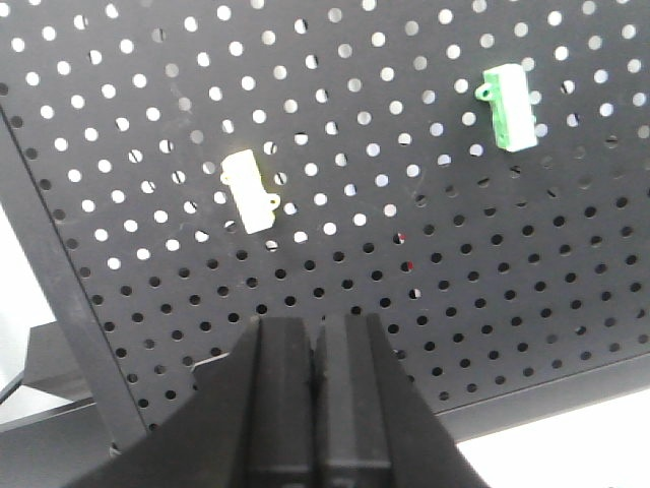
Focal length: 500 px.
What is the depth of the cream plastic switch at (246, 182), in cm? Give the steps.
Actual span ≈ 3.8 cm
Opposite edges: (233, 154), (269, 228)
Span in pixels = √((269 − 233)² + (228 − 154)²) = 82 px
Depth = focal length × actual span ÷ span in pixels = 500 × 3.8 ÷ 82 = 23.2 cm
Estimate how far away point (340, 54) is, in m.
0.23
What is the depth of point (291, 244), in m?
0.25
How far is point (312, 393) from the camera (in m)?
0.09
